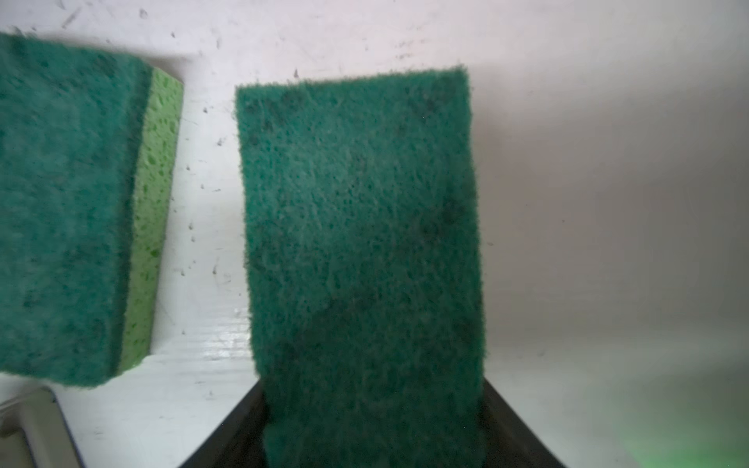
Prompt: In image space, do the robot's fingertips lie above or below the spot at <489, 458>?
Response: Above

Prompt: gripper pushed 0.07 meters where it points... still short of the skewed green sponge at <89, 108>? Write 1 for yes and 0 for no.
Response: 0

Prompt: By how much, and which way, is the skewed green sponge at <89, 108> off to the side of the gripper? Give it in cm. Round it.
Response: Left: 10 centimeters

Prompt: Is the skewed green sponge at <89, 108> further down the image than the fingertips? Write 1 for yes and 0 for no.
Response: 0

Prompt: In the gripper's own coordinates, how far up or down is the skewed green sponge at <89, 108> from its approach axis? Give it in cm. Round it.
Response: Up: 8 centimeters

